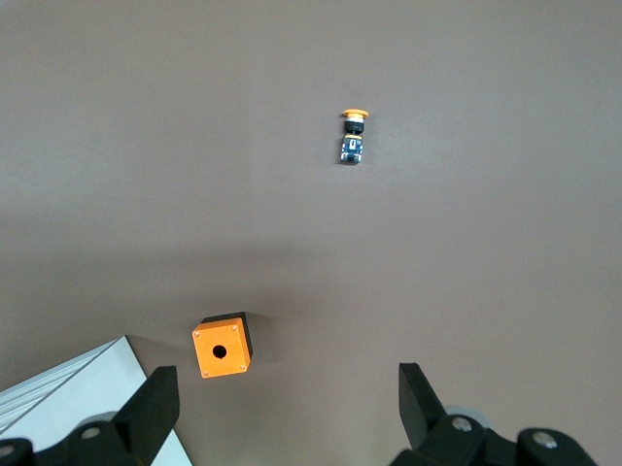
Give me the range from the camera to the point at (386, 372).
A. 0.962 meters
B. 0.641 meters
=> B.
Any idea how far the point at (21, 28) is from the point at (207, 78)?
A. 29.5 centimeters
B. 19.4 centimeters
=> A.
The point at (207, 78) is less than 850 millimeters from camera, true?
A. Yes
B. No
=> A.
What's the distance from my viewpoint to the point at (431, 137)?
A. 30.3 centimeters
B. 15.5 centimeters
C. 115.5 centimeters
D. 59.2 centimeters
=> D.
